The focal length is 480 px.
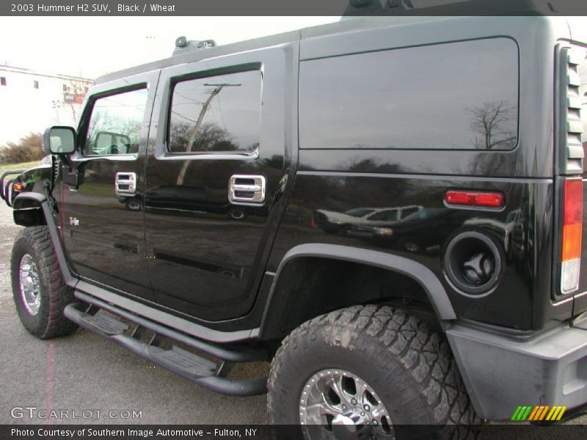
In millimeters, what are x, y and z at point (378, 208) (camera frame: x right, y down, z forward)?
(343, -46, 1951)

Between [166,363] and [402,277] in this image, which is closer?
[402,277]

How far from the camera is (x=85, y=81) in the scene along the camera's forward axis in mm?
40656

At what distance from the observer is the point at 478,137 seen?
1723mm

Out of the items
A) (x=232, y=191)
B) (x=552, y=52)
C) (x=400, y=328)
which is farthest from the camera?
(x=232, y=191)

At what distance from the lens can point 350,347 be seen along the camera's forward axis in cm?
198

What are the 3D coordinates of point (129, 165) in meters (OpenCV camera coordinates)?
(-1.06, -0.35, 3.11)

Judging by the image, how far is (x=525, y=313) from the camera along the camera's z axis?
1661mm

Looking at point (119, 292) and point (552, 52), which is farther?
point (119, 292)

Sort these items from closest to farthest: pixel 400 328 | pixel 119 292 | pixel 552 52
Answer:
pixel 552 52, pixel 400 328, pixel 119 292

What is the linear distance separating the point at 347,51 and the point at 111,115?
2.13 m

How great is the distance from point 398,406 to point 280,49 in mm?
1693

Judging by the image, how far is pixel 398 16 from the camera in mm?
2029

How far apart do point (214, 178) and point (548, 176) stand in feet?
5.24

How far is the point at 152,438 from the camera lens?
281cm

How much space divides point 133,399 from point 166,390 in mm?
220

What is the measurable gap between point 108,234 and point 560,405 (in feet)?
9.32

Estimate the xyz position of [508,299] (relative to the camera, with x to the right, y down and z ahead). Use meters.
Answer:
(0.75, 0.28, 1.68)

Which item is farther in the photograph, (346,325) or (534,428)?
(534,428)

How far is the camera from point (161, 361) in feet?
9.34

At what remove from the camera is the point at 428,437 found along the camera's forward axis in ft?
5.96

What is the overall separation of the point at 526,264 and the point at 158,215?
2.06 metres

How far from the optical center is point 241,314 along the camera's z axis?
2.58 metres
